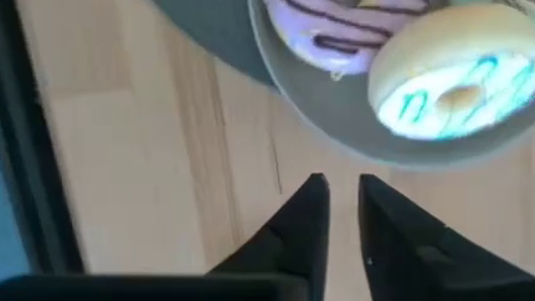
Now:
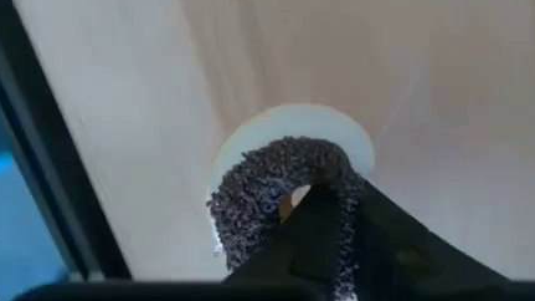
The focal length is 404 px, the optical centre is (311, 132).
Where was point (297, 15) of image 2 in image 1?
hidden
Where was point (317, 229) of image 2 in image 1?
on the gripper
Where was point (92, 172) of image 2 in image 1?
out of view
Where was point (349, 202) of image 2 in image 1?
on the gripper
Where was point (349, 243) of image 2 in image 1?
on the gripper
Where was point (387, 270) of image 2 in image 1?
on the gripper
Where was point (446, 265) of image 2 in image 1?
on the gripper
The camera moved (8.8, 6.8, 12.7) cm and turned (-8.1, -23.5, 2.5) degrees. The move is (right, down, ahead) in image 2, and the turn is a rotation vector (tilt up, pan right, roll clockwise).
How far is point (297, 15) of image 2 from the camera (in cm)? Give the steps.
In image 1: hidden, so can't triangulate
Estimated depth ≈ 11.9 cm
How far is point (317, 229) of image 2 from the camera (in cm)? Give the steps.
In image 1: it moves with the camera, so can't triangulate
Estimated depth ≈ 7.3 cm
